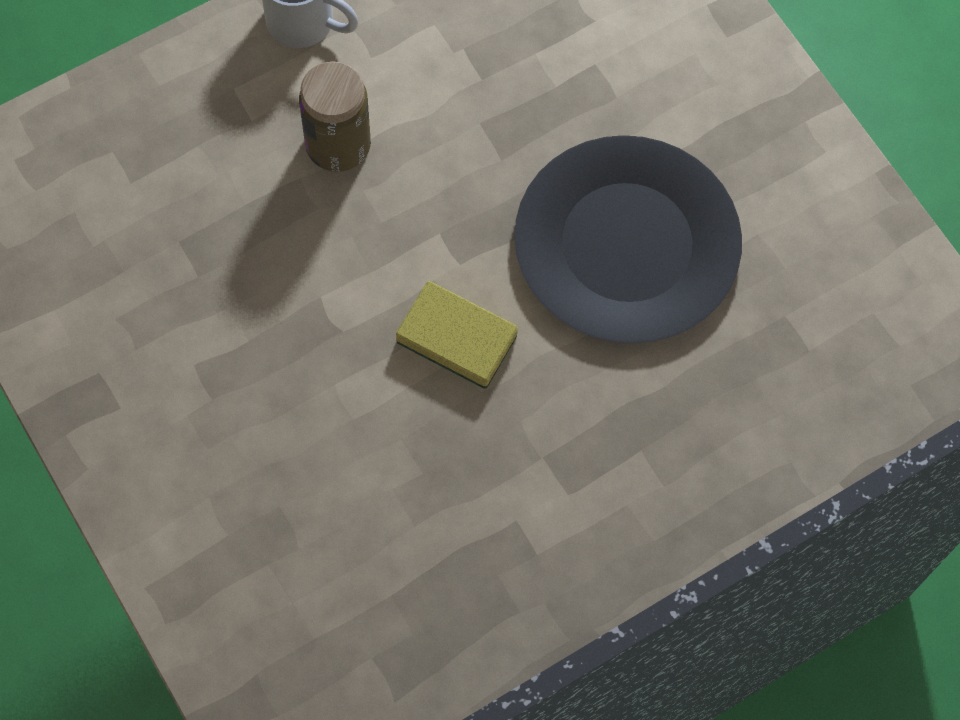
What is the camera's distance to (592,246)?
77.43 inches

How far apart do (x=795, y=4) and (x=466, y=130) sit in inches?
44.38

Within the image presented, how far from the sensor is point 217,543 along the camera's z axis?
1851mm

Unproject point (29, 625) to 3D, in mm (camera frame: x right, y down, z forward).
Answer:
(-609, 359, 2605)

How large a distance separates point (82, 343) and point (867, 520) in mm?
785

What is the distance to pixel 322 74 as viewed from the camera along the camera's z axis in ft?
6.24

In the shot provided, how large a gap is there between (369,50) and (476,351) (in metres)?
0.37

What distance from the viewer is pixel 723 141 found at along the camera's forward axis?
2017 millimetres

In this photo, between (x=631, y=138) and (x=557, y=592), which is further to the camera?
(x=631, y=138)

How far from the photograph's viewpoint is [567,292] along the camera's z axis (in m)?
1.94

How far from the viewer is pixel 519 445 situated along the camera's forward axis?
1.89 m

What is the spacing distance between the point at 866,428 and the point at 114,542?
74.3cm

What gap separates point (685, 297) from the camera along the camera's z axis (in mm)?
1942

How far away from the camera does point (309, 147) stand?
1968mm

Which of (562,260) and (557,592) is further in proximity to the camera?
(562,260)

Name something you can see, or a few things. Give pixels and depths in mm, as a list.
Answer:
- mug (305, 20): 1999 mm
- sponge (456, 334): 1907 mm

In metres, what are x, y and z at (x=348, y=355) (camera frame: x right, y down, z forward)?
(-0.131, -0.004, 1.923)
